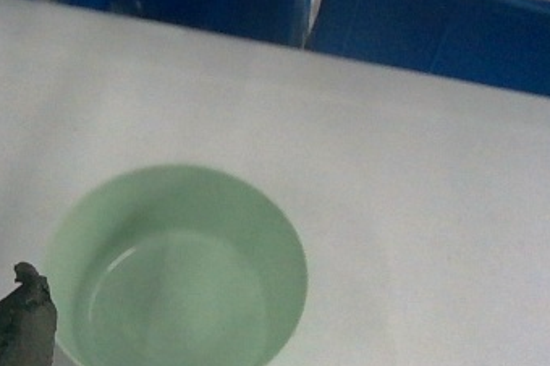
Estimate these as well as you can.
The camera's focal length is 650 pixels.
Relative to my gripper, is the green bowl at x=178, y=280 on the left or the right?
Going by the photo, left.

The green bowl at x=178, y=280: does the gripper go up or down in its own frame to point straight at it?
Move the gripper down.

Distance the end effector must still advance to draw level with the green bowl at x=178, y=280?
186 mm forward.

